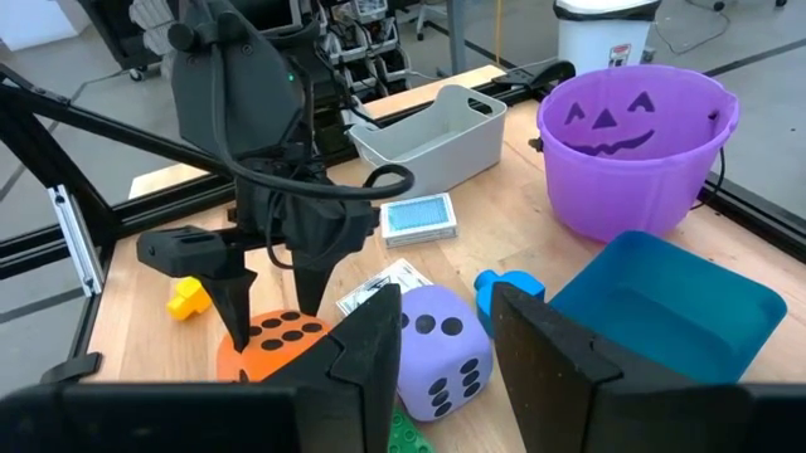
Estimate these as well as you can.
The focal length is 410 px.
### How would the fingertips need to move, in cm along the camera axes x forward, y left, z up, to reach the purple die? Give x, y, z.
19.0, -2.0, -7.2

